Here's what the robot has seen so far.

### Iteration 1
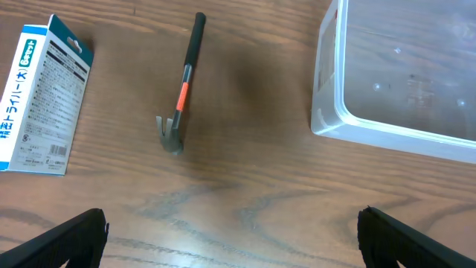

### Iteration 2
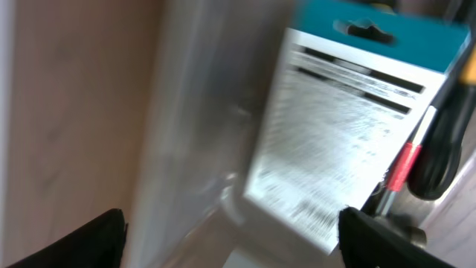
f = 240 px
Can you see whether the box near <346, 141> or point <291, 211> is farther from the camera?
Point <291, 211>
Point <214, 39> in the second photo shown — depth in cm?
20.6 cm
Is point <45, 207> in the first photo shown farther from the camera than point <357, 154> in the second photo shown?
Yes
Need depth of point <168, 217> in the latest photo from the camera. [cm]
27.1 cm
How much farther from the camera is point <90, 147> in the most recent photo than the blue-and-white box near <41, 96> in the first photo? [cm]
7.3 cm
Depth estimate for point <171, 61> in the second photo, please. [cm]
22.6 cm
